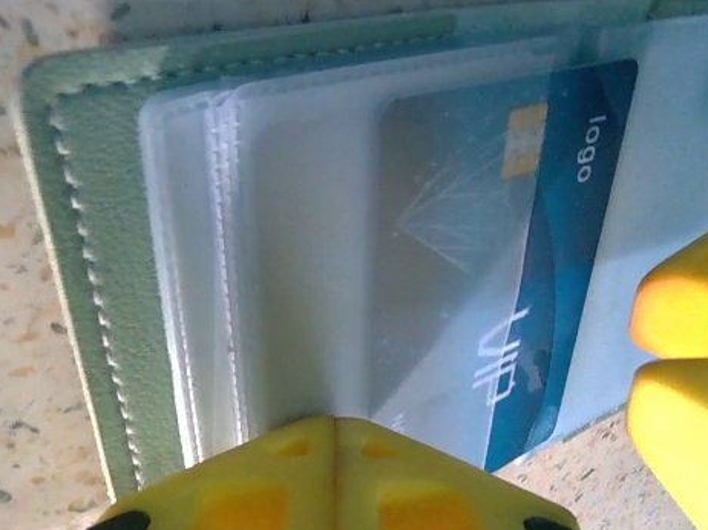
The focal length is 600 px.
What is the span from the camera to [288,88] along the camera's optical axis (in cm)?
7.2

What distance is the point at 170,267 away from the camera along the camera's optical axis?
0.245ft

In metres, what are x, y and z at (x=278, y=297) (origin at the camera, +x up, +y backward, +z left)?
(-0.005, -0.083, 0.011)

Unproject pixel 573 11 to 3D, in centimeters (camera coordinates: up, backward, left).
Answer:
(4.0, -9.4, -3.5)

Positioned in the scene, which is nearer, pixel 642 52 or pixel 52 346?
pixel 52 346

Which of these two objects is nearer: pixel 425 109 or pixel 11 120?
pixel 11 120

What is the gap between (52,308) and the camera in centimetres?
7.3

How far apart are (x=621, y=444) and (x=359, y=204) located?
0.148 m

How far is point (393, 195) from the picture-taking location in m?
0.086

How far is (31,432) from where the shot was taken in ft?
0.256

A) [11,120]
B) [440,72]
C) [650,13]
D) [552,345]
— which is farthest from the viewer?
[552,345]

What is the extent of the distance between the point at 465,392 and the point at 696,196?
0.071m

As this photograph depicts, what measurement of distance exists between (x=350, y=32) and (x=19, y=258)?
4.9 cm

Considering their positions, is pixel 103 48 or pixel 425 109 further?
pixel 425 109

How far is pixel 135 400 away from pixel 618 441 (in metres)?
0.157

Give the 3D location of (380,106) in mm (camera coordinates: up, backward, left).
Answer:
(21, -80, -4)

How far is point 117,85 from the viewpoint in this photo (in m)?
0.064

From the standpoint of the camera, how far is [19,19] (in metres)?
0.057

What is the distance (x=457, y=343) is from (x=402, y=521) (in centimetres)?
4.1

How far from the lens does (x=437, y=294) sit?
0.099m

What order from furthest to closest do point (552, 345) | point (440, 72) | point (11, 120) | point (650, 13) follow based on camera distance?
point (552, 345) > point (650, 13) > point (440, 72) > point (11, 120)

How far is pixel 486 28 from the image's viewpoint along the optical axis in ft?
0.285
